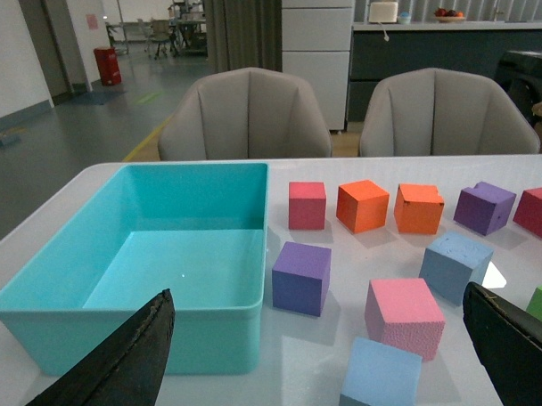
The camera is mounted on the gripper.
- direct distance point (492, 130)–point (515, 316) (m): 1.09
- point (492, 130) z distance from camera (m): 0.98
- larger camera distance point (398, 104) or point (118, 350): point (398, 104)
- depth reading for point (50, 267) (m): 0.38
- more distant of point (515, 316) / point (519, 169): point (519, 169)
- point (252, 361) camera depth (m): 0.34
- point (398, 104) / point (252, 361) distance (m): 0.88
